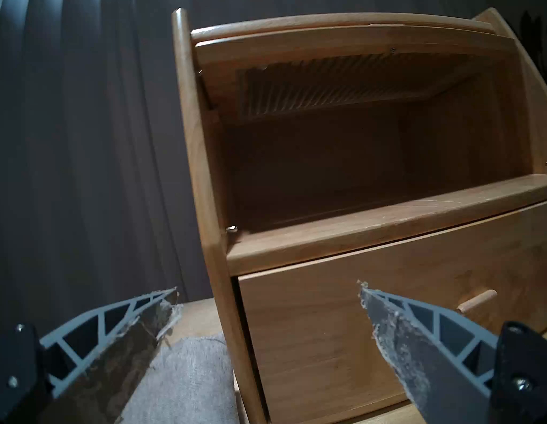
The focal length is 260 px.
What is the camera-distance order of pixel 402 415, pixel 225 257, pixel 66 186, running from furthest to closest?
pixel 66 186, pixel 402 415, pixel 225 257

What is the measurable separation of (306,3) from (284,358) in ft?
3.44

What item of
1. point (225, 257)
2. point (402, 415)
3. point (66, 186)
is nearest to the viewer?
point (225, 257)

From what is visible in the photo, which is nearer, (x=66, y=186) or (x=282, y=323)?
(x=282, y=323)

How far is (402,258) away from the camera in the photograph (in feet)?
0.58

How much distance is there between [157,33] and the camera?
2.571ft

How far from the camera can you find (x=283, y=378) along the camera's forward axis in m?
0.18

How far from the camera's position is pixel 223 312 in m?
0.17

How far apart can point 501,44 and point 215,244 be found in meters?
0.36

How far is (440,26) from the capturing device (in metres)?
0.22

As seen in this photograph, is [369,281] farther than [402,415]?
No

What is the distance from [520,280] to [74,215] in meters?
1.10

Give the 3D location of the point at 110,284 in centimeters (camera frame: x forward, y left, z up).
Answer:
(85.7, 57.4, -25.1)

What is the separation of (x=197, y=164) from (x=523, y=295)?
0.30m

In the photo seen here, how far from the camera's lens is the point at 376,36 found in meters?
0.21

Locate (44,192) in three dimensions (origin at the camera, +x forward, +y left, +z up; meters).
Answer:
(0.802, 0.801, 0.074)

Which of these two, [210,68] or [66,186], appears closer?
[210,68]

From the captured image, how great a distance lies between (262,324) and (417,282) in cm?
11.4

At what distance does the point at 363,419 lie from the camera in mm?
206

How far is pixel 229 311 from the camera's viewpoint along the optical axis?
17.2 cm

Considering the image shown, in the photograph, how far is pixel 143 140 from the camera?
0.81 meters

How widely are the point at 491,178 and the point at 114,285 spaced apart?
106.6 centimetres

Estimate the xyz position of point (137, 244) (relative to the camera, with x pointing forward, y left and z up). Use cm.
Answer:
(84.5, 45.7, -10.8)
